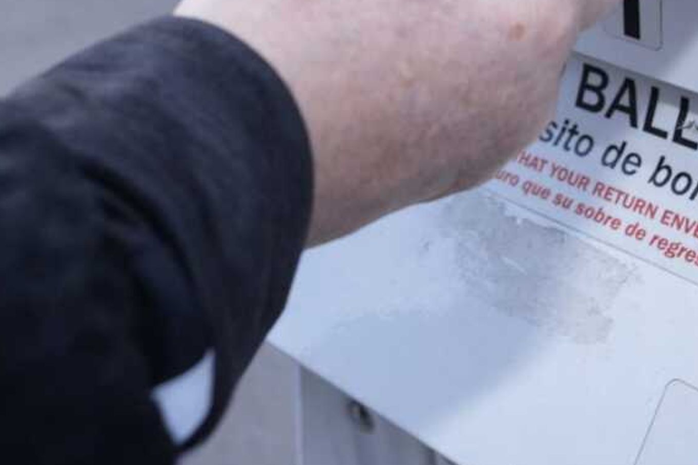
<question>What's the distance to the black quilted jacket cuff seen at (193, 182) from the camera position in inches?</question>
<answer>27.8 inches</answer>
